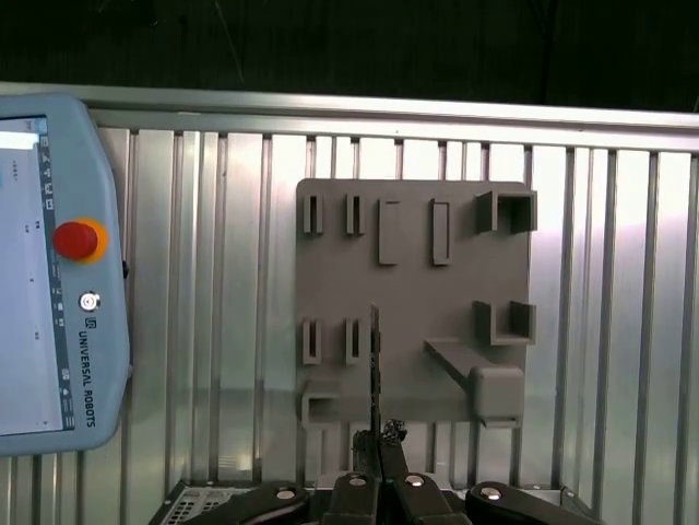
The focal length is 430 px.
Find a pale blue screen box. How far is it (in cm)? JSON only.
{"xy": [55, 329], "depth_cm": 35.1}
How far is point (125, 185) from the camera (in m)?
0.378
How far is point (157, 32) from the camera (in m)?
1.171
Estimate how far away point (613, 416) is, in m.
0.397
